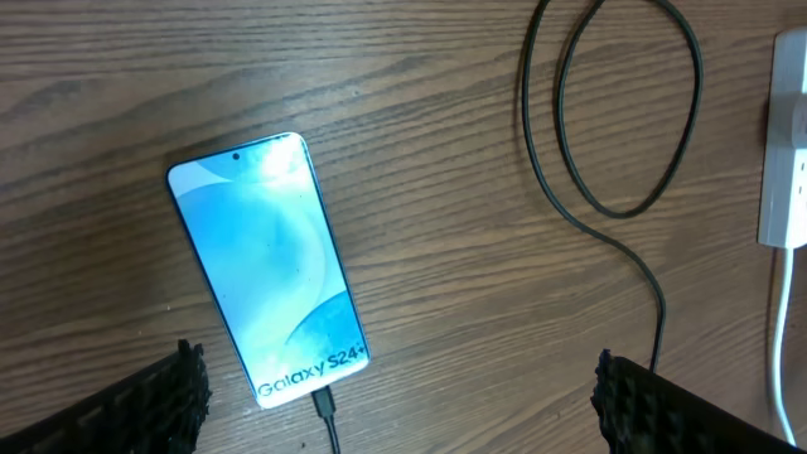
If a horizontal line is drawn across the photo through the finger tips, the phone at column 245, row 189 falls above it.
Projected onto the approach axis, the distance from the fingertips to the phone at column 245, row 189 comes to 13.9 cm.
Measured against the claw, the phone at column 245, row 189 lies left.
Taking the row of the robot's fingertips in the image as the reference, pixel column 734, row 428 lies below it.
